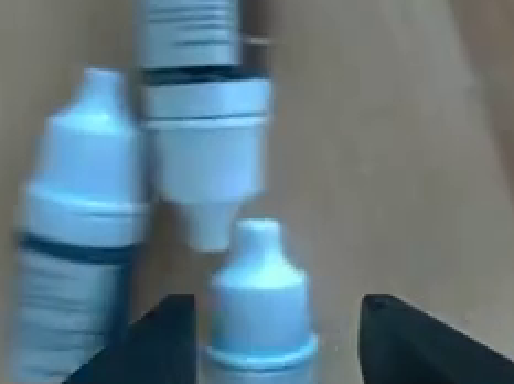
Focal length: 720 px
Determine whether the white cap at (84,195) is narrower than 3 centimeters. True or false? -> True
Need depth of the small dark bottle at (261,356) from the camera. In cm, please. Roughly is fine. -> 11 centimeters
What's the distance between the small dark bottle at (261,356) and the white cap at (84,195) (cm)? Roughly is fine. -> 3 centimeters
